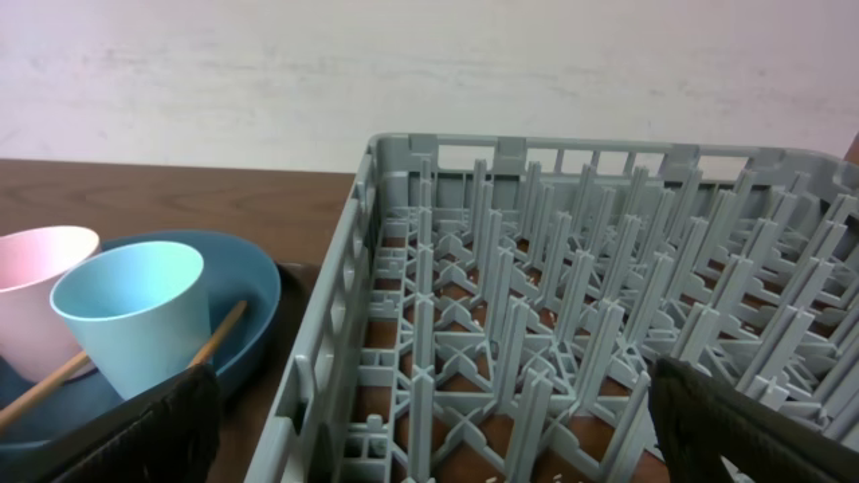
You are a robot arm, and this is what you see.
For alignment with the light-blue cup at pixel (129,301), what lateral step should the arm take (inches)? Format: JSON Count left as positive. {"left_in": 7.6}
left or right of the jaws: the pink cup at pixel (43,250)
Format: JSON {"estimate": "left"}
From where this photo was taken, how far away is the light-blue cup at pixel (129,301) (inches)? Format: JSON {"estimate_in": 11.1}
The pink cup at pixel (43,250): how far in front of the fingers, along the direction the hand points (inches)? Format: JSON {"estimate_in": 7.5}
